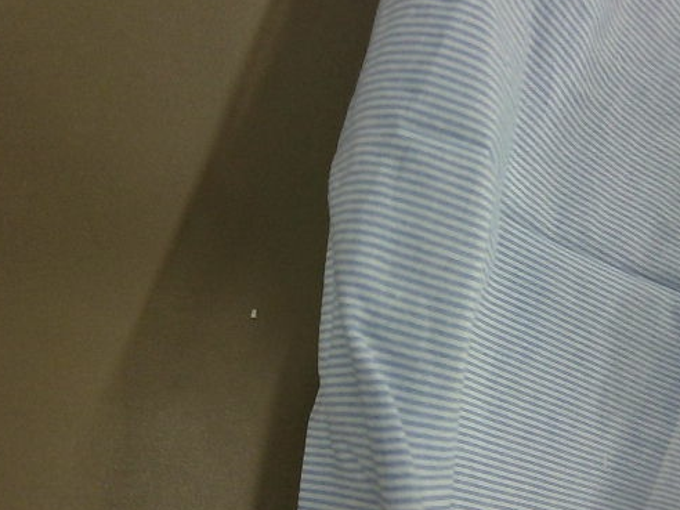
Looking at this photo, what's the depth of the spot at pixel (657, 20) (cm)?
25.5
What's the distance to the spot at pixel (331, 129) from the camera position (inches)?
8.3
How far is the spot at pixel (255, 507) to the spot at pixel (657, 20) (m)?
0.241
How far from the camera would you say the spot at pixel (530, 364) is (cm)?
24.1
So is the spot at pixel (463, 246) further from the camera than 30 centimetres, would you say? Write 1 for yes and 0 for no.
0
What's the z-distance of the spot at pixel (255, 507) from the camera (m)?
0.209
